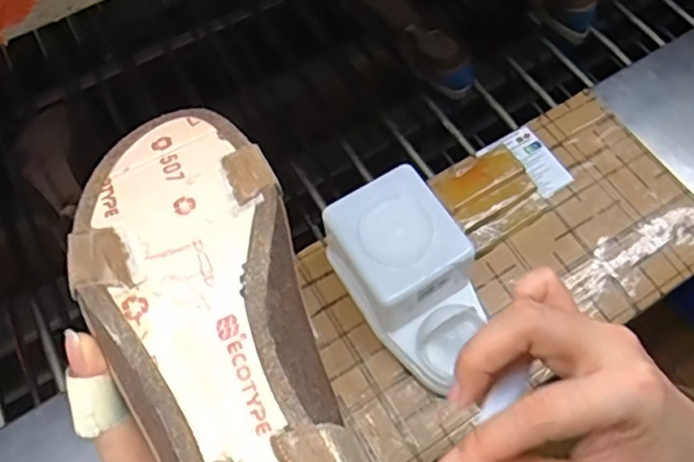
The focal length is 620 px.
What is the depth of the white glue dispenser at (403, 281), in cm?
56.1
